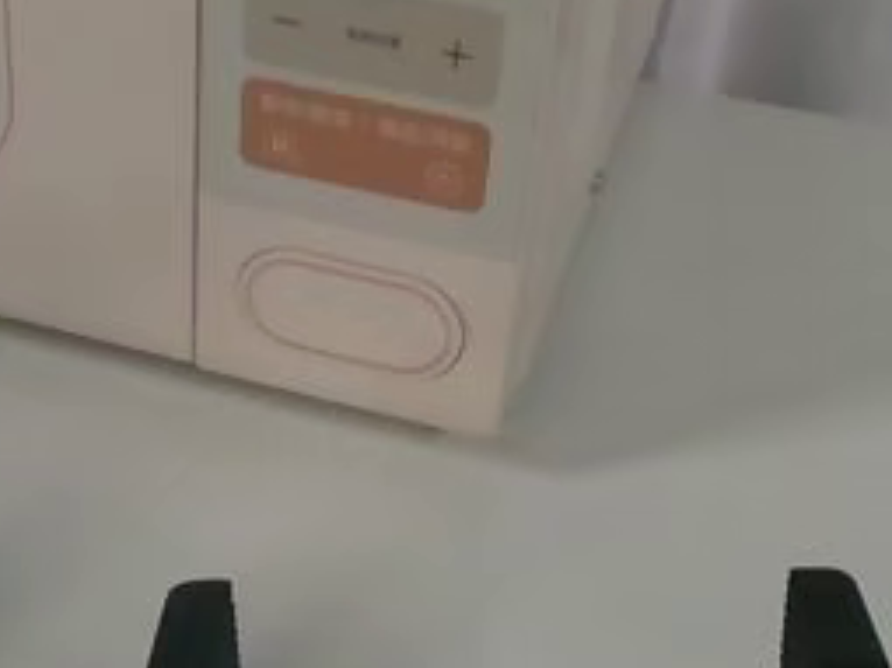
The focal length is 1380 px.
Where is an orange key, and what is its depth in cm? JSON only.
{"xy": [362, 145], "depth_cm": 31.5}
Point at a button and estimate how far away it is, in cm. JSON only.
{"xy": [355, 313], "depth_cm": 33.8}
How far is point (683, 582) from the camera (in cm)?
32.9
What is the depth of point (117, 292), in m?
0.355
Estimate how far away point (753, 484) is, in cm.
36.2
